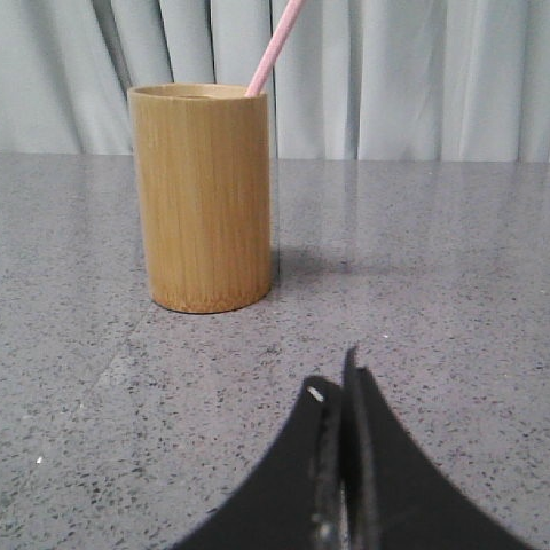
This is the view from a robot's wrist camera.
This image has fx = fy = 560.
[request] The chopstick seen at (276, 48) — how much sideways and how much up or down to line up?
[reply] 3.4 centimeters to the left / 7.1 centimeters up
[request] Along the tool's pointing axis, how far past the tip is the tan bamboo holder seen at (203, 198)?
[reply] 21.8 centimeters
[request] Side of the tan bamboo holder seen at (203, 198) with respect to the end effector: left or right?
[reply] left
